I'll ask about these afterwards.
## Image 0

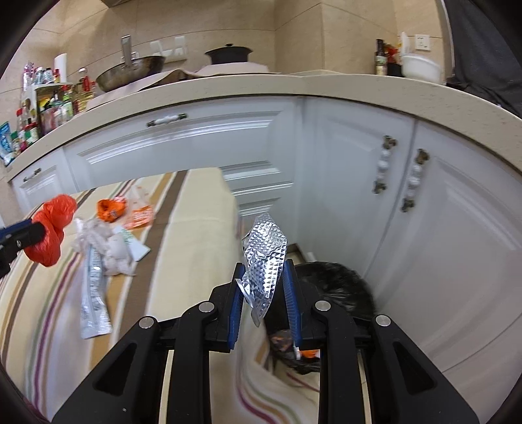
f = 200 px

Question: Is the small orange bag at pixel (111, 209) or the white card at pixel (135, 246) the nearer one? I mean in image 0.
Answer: Between the small orange bag at pixel (111, 209) and the white card at pixel (135, 246), the lens is nearest to the white card.

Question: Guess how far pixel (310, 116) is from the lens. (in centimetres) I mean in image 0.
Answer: Pixel (310, 116) sits 55.8 cm from the camera.

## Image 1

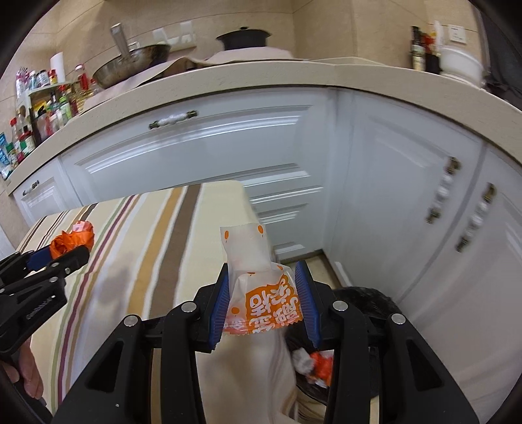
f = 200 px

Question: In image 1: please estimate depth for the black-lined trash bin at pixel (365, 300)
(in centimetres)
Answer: Measured from the camera, the black-lined trash bin at pixel (365, 300) is 40.0 cm away.

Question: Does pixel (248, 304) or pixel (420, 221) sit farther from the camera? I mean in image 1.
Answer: In terms of distance to the camera, between pixel (248, 304) and pixel (420, 221) the larger belongs to pixel (420, 221).

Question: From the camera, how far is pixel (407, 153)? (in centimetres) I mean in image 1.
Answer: The distance from the camera to pixel (407, 153) is 28.9 cm.

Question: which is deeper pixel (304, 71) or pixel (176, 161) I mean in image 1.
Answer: Between pixel (304, 71) and pixel (176, 161), the greater distance from the camera belongs to pixel (176, 161).

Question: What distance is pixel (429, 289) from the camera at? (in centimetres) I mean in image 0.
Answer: Pixel (429, 289) sits 26.5 cm from the camera.

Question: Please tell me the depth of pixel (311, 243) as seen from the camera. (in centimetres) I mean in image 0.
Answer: Pixel (311, 243) appears at a camera distance of 76.2 cm.

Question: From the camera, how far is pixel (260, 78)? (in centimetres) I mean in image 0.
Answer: The camera sees pixel (260, 78) at a depth of 46.2 cm.

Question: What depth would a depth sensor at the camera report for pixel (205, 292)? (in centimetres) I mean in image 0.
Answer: Pixel (205, 292) sits 17.4 cm from the camera.

